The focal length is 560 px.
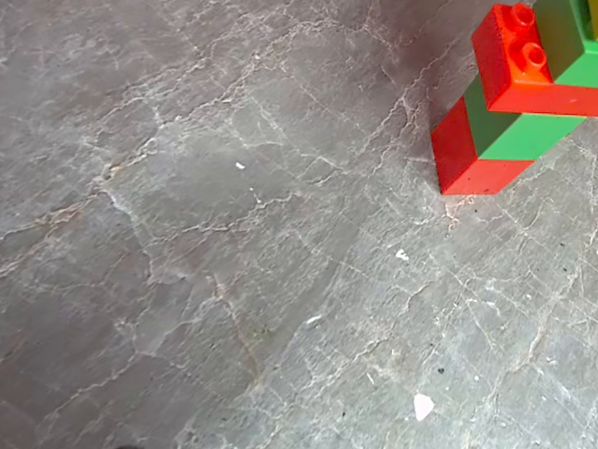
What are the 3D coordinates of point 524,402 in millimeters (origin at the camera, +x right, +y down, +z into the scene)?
(100, 73, 241)

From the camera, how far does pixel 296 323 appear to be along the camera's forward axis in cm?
23.5

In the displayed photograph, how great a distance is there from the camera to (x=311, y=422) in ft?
0.73

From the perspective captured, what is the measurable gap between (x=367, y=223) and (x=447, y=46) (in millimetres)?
115

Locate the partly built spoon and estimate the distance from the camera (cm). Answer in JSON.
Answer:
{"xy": [547, 81], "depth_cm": 17.9}

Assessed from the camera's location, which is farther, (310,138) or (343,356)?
(310,138)

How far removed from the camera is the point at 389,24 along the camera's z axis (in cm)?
29.4

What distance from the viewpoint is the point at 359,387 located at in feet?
0.76

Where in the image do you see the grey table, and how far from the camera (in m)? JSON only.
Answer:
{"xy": [64, 91], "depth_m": 0.248}

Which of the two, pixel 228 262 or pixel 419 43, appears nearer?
pixel 228 262

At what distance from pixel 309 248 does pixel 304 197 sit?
0.02m

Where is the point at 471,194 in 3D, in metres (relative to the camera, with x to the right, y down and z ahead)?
(0.087, -0.014, 0.269)

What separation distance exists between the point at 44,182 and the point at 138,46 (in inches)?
2.66

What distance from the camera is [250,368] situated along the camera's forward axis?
0.23 m

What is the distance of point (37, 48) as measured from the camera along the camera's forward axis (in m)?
0.25

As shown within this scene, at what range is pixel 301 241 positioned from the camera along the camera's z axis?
246mm

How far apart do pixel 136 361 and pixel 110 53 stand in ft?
0.40

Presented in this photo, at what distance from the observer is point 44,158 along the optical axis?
0.24 meters

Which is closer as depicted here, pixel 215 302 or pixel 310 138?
pixel 215 302
